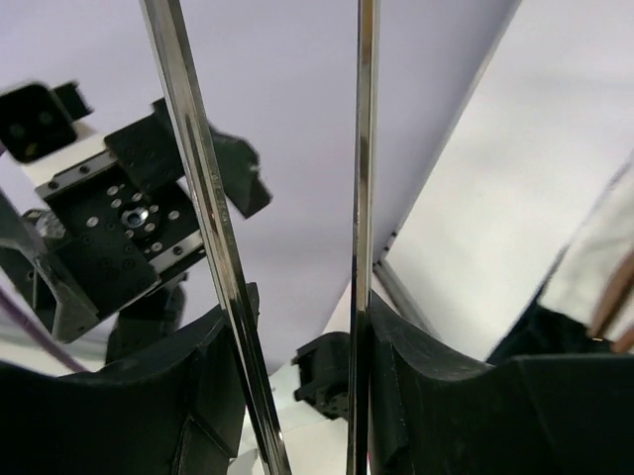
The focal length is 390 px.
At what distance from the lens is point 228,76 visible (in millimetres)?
561

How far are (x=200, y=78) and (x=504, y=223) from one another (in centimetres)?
44.8

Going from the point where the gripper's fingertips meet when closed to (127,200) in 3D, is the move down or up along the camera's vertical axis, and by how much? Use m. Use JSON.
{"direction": "up", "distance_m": 0.045}

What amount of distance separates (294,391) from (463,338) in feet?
0.627

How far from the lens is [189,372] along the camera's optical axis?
0.072 m

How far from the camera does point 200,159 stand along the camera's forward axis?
3.57 inches

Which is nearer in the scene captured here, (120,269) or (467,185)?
(120,269)

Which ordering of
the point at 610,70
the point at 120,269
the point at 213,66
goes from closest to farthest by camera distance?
the point at 120,269
the point at 610,70
the point at 213,66

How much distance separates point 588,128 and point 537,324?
18.8cm

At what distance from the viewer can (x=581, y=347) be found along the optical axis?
0.975ft

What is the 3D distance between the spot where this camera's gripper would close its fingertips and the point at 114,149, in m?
0.173

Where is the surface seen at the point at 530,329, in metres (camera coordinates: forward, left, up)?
(0.337, -0.183, -0.077)

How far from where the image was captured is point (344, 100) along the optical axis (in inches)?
23.55

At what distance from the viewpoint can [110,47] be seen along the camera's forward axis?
0.509 m

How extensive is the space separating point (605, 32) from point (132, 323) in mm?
514

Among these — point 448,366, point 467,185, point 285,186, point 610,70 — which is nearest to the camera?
point 448,366

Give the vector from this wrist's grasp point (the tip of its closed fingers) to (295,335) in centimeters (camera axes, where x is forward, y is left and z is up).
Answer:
(62.1, 4.0, -16.9)

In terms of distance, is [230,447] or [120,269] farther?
[120,269]

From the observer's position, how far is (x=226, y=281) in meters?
0.101

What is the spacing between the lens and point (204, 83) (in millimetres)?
559

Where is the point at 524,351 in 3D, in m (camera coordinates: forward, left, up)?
(0.336, -0.178, -0.097)

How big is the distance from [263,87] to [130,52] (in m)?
0.180

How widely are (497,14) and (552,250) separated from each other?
0.419 meters

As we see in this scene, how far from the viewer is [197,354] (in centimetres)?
8.1

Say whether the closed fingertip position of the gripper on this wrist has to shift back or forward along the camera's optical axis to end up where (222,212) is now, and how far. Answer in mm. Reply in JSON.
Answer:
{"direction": "back", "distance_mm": 54}

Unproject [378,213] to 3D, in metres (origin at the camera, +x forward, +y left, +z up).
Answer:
(0.683, -0.104, 0.047)
